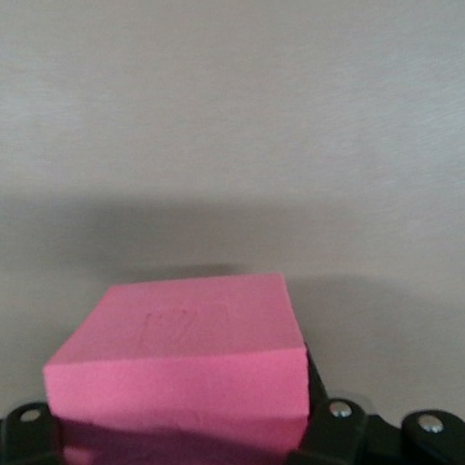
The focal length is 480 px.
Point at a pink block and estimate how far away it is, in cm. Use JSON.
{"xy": [179, 384], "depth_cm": 10.5}
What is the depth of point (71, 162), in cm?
21.7
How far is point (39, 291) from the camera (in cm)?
22.1
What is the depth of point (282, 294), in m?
0.142
